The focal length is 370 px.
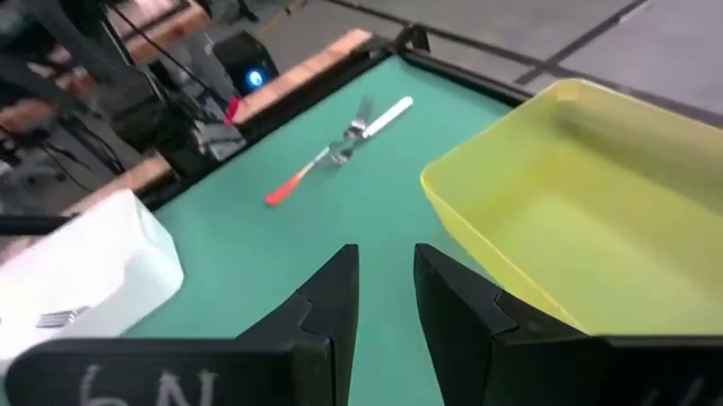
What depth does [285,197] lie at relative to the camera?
472 millimetres

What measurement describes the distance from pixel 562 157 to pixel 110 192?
0.690 metres

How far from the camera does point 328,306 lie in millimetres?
68

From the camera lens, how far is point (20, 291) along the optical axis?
1.485 feet

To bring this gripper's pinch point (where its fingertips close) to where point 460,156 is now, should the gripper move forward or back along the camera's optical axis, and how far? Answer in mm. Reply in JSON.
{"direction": "forward", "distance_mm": 230}

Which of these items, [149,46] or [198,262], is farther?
[149,46]

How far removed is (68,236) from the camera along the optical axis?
0.478 meters

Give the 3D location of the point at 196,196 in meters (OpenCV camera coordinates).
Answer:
(-0.242, -0.005, 0.544)

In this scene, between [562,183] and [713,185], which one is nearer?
[713,185]

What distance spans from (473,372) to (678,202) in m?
0.339

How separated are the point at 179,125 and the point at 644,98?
5.675 feet

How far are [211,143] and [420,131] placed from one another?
31.5cm

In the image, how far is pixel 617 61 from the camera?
65.66 inches

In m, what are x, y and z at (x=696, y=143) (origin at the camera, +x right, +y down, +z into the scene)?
(0.256, -0.043, 0.277)

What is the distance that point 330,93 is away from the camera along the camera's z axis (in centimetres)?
60.8

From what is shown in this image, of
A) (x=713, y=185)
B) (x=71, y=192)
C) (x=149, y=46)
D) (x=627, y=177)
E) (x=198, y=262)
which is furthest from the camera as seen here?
(x=71, y=192)

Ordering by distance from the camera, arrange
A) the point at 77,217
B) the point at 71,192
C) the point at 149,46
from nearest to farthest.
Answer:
1. the point at 77,217
2. the point at 149,46
3. the point at 71,192

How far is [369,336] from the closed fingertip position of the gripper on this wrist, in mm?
226

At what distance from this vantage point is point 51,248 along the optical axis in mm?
476

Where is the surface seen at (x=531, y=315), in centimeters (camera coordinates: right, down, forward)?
(3.1, 2.1, 6.6)

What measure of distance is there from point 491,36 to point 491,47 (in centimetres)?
12.4

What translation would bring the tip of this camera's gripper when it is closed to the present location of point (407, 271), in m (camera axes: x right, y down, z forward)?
(0.034, 0.048, 0.235)

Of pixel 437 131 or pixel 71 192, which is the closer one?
pixel 437 131

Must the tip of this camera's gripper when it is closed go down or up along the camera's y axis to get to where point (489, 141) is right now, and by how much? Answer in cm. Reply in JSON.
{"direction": "up", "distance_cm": 7.4}

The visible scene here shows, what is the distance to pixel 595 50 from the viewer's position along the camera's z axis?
1.762m

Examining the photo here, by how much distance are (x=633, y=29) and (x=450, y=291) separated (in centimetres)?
230.6

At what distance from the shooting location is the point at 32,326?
1.353ft
